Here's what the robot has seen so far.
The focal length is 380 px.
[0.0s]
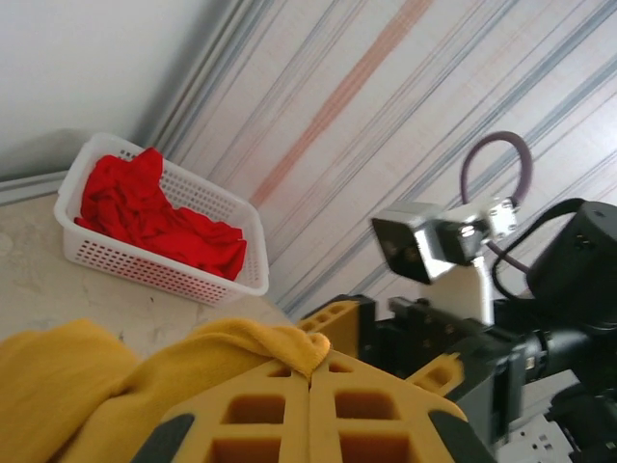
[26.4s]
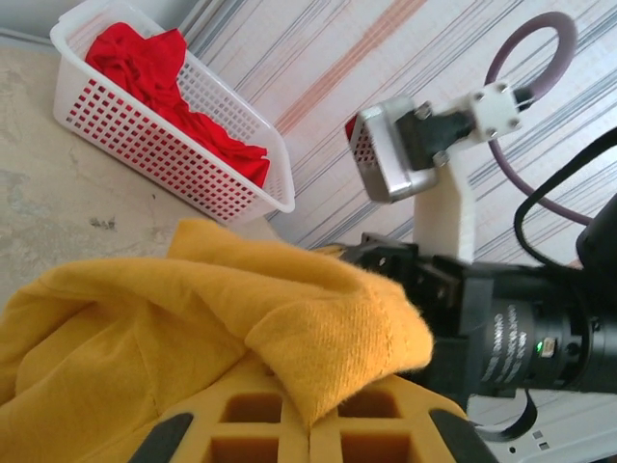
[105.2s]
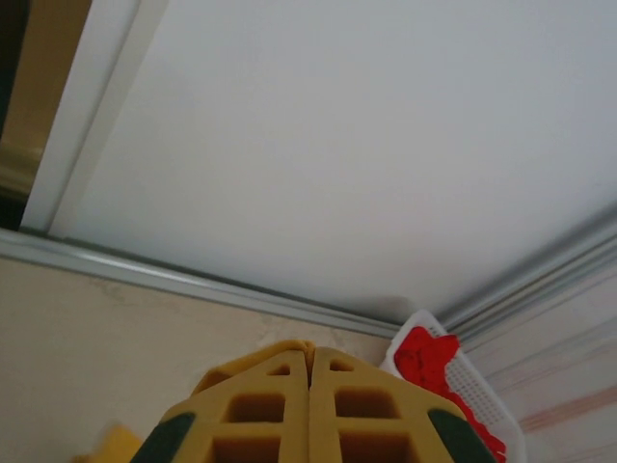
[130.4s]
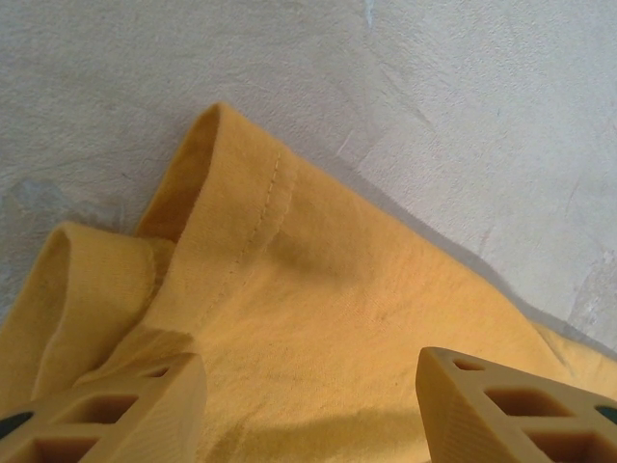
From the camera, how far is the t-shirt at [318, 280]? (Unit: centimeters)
About 11 cm
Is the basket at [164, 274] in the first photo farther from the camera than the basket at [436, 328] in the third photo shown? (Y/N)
N
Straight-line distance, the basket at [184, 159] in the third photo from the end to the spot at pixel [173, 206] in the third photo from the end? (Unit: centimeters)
About 8 cm
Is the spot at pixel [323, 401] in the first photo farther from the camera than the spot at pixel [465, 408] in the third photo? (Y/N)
N
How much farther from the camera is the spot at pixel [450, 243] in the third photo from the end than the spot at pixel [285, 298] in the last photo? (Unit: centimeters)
5 cm
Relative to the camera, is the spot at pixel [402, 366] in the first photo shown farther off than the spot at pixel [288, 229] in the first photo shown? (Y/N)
N
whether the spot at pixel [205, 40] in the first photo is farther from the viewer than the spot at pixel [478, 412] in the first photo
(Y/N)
Y
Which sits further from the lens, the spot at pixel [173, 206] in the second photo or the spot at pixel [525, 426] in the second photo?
The spot at pixel [173, 206] in the second photo
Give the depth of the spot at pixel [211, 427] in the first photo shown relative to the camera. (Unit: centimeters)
About 6 cm
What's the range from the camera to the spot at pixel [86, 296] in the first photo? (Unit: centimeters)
About 55 cm
